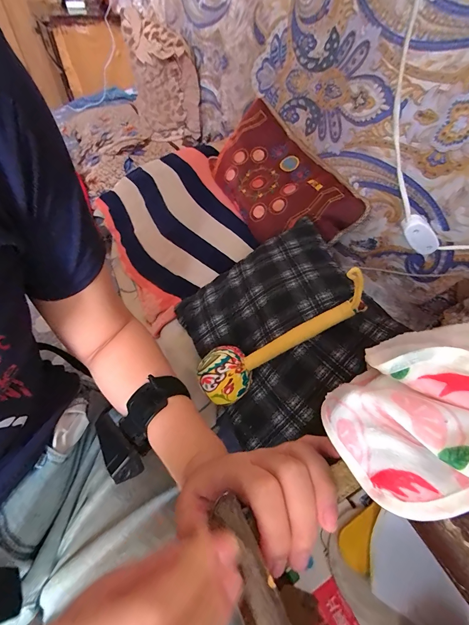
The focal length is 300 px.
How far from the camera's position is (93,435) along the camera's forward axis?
0.354 m

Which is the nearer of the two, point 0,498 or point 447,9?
point 0,498

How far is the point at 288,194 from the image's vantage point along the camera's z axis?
0.593 m

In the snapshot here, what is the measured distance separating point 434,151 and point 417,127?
0.149ft

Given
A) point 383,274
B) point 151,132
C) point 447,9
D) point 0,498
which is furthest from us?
point 151,132

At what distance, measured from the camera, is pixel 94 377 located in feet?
1.150

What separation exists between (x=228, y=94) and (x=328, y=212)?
516 mm

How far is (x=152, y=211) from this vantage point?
72.1 cm

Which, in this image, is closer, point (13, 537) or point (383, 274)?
point (13, 537)

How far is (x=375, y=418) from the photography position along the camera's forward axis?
0.157 meters

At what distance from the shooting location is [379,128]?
46.9cm

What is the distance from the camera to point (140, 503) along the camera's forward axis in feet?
0.993

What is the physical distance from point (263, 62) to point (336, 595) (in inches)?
34.75

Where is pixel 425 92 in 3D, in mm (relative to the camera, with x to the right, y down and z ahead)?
(262, -301, 405)

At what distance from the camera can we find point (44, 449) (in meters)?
0.292

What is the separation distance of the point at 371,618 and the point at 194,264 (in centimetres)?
53.5

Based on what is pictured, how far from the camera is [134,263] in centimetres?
68.2

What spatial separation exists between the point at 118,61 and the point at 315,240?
5.050 feet

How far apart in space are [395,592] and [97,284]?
0.345 metres

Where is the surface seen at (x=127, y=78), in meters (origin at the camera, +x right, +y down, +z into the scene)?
(-0.504, -1.106, 1.399)

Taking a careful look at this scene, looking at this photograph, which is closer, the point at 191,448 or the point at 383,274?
the point at 191,448

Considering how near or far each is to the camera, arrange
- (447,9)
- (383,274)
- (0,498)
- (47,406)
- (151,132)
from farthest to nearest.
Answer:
(151,132)
(383,274)
(447,9)
(47,406)
(0,498)

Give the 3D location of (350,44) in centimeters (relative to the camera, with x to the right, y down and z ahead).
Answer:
(19.2, -44.4, 49.0)
